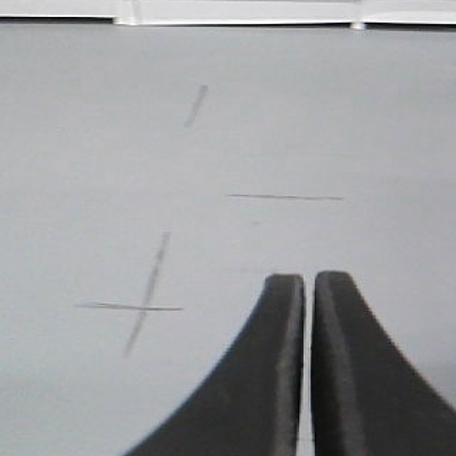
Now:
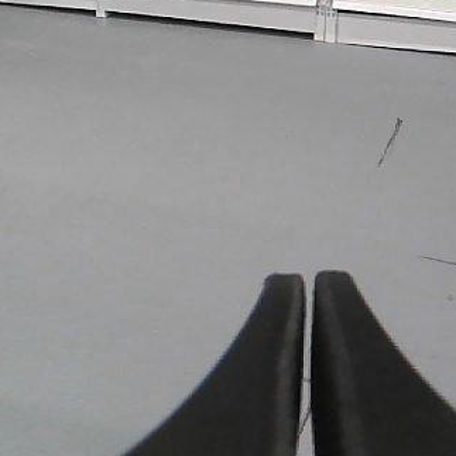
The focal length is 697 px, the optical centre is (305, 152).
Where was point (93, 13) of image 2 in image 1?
out of view
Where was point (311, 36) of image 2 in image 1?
[111, 20]
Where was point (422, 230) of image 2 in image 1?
[229, 175]
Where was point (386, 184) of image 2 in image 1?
[194, 142]
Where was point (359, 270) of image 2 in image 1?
[174, 215]
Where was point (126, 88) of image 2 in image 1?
out of view
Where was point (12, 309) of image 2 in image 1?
out of view
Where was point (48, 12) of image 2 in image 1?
out of view
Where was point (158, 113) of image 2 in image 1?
out of view
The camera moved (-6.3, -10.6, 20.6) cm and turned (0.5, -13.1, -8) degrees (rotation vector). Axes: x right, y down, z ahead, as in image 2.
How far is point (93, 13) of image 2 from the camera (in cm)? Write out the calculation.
In image 1: out of view, so can't triangulate
Depth ≈ 285.1 cm
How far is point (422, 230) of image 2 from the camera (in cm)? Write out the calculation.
In image 1: (229, 175)
Lens distortion: small
Corrected for the turn = (229, 175) rotated by (-0.5, 13.1, 8) degrees = (386, 181)
Disparity in y = 181 - 230 = -49 px
Pixels from centre = 181 - 152 = 29 px
Depth = (focal length × move down - pixels from centre × move ahead) / disparity = (697 × (-10.6) - 29 × 20.6) / (-49) = (-7388.2 - 597.4) / (-49) = -7985.6 / (-49) = 163.0 cm
